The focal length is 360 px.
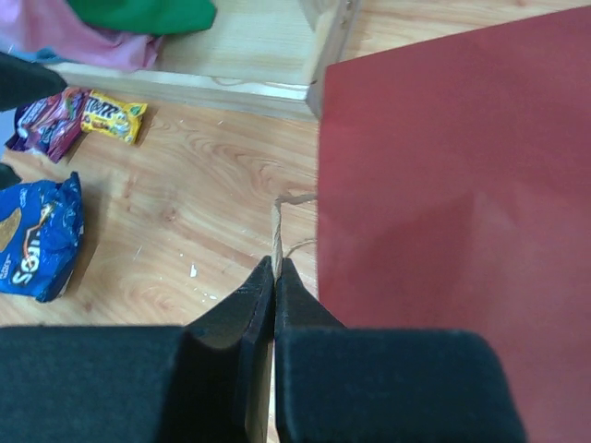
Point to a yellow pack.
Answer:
(114, 114)

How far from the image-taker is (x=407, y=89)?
0.226 metres

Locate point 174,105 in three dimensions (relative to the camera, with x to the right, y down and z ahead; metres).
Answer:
(-0.165, -0.159, 0.500)

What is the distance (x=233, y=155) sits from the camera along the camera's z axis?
1.453 ft

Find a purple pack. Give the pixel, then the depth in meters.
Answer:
(46,121), 0.564 meters

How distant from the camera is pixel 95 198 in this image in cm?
52.0

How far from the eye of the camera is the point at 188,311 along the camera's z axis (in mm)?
418

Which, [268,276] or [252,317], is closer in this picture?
[252,317]

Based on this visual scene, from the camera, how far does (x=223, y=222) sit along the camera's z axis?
427 millimetres

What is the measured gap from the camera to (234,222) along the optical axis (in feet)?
1.382

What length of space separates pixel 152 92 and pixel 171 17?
10.3 centimetres

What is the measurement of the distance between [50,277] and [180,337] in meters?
0.531

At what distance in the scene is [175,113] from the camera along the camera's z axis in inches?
19.51

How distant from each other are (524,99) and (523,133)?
21 mm

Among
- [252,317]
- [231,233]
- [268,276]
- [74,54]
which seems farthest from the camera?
[74,54]

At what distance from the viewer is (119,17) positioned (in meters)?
0.452

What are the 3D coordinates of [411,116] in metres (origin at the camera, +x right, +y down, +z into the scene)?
(0.073, -0.063, 0.220)

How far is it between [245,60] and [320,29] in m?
0.130

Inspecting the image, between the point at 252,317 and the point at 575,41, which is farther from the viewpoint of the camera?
the point at 575,41
